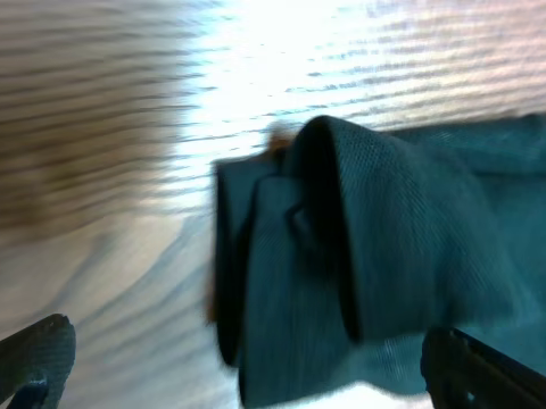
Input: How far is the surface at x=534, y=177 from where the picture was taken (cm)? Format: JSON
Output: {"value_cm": 15.8}
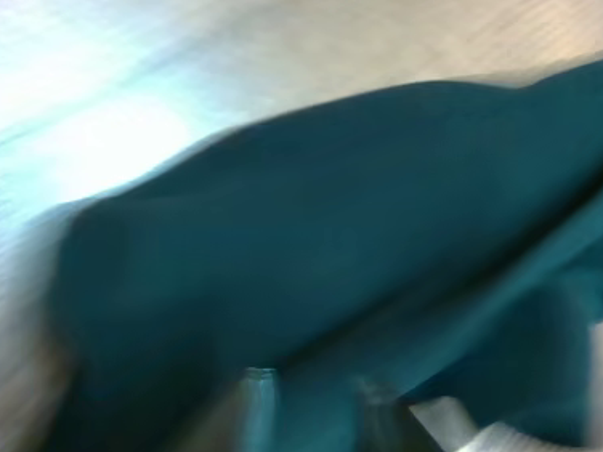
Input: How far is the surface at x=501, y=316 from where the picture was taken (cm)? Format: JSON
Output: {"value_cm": 37.3}
